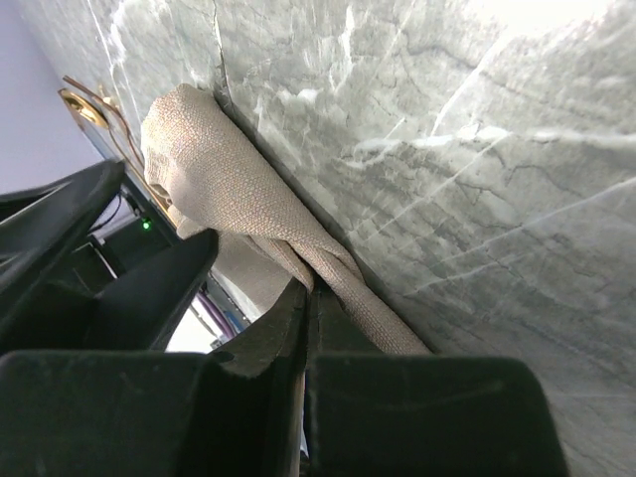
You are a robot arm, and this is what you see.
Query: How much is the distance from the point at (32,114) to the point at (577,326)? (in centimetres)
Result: 74.0 centimetres
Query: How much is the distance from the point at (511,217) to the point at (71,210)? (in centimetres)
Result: 11.4 centimetres
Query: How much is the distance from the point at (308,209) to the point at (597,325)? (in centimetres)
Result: 8.9 centimetres
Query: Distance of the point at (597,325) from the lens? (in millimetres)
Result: 68 millimetres
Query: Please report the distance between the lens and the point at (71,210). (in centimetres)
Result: 11.1 centimetres
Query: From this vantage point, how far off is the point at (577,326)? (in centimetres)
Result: 7.1 centimetres
